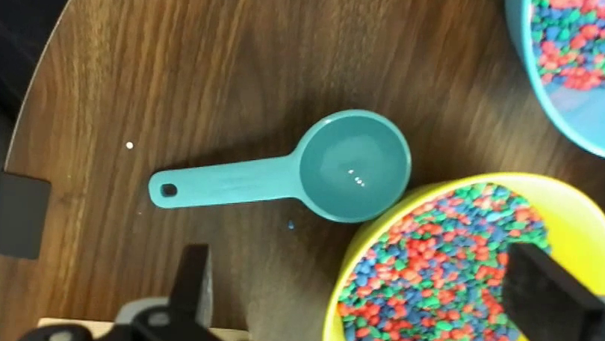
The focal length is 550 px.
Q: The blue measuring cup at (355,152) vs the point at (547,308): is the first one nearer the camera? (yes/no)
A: No
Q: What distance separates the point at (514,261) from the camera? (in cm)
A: 15.9cm
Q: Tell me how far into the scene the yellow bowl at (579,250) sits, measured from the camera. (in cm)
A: 32.4cm
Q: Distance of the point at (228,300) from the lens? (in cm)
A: 35.2cm
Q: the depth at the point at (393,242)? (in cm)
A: 31.8cm
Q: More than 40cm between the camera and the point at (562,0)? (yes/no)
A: No
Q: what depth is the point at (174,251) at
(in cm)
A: 33.1cm
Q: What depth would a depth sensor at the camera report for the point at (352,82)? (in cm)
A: 32.1cm
